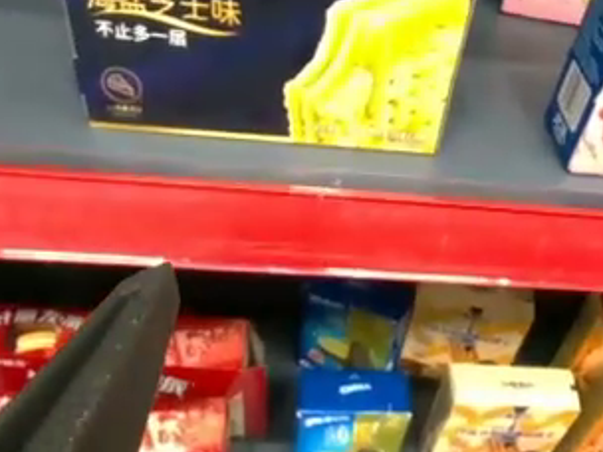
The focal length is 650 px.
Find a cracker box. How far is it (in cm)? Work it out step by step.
Location: (268, 44)
Opposite edges: (76, 49), (461, 49)
Apparent size = 461 - 76 = 385 px
Physical size: about 14.5 cm
Distance from the camera = focal length * physical size / apparent size = 650 * 14.5 / 385 = 24.5 cm
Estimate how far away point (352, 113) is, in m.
0.27
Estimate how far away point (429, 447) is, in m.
0.58
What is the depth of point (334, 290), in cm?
58.0
